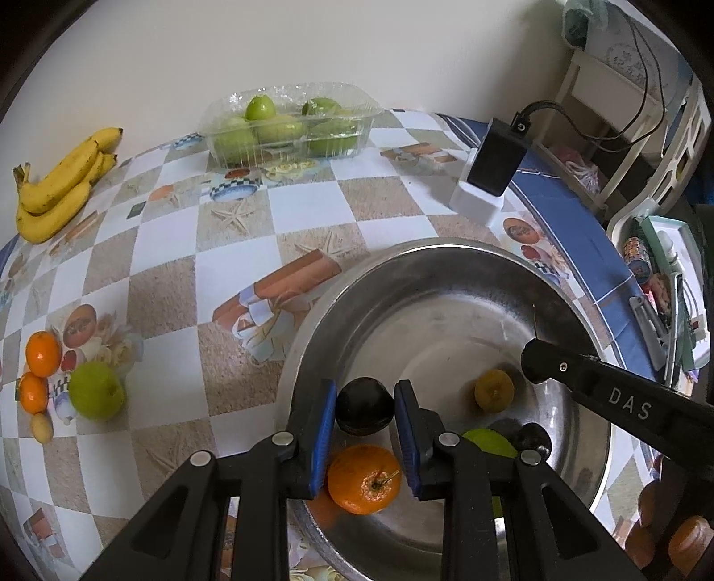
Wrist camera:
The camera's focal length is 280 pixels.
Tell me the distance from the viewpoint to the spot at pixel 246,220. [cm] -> about 20.4 cm
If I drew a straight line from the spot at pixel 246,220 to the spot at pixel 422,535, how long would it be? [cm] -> about 26.0 cm
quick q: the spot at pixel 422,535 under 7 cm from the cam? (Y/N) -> N
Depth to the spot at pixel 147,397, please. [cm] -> about 13.2 cm
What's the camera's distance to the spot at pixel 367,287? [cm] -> about 16.0 cm
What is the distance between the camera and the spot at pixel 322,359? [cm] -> about 14.3 cm
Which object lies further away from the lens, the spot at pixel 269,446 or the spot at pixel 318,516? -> the spot at pixel 318,516
